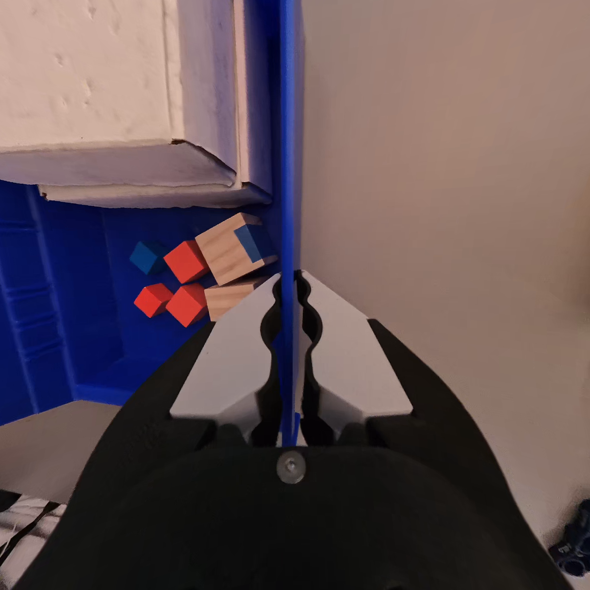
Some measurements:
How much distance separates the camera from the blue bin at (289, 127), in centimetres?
10.3 cm.

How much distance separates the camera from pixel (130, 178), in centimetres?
13.8 cm.

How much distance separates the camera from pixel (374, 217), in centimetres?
18.8 cm.

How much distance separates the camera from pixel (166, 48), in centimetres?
8.8 cm.

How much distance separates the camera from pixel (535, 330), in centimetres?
18.5 cm.

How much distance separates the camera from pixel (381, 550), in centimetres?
4.0 cm.

